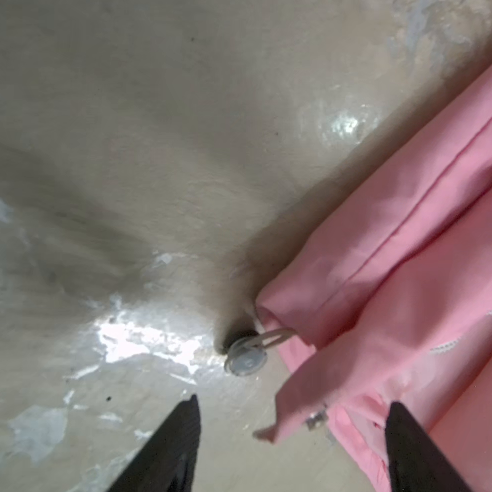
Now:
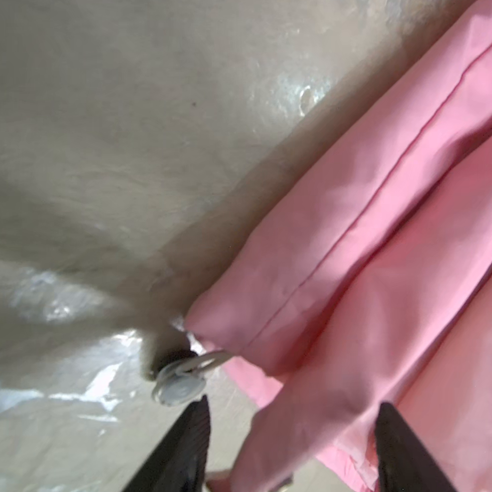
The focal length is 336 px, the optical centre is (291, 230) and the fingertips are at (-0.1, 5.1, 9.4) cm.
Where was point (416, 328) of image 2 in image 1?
[442, 312]
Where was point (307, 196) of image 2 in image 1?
[357, 207]
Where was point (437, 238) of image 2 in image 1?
[468, 244]
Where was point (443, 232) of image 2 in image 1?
[474, 239]
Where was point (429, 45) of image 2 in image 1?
[468, 84]
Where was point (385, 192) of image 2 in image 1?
[424, 206]
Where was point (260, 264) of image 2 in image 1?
[318, 258]
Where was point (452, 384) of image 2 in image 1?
out of view
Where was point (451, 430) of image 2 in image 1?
out of view
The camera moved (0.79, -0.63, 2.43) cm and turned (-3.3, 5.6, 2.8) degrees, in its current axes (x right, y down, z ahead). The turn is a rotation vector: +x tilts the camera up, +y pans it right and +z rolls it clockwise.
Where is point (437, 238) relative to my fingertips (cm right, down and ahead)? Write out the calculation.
Same point in image 1: (468, 244)
Lens distortion: small, but non-square pixels can throw off triangulation
Depth by eye ≈ 12.7 cm
Right of the camera = (x - centre x) · depth / focal length = (437 - 291) · 12.7 / 336 = 5.5 cm
Down from the camera = (y - centre y) · depth / focal length = (238 - 230) · 12.7 / 336 = 0.3 cm
Offset = (right, down, depth) - fingertips = (5.5, 0.3, 12.7) - (-0.1, 5.1, 9.4) = (5.6, -4.8, 3.3) cm
Between the fingers? no
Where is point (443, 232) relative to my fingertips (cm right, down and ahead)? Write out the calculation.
Same point in image 1: (474, 239)
Lens distortion: small, but non-square pixels can throw off triangulation
Depth by eye ≈ 12.9 cm
Right of the camera = (x - centre x) · depth / focal length = (443 - 291) · 12.9 / 336 = 5.8 cm
Down from the camera = (y - centre y) · depth / focal length = (232 - 230) · 12.9 / 336 = 0.1 cm
Offset = (right, down, depth) - fingertips = (5.8, 0.1, 12.9) - (-0.1, 5.1, 9.4) = (5.9, -5.0, 3.5) cm
Between the fingers? no
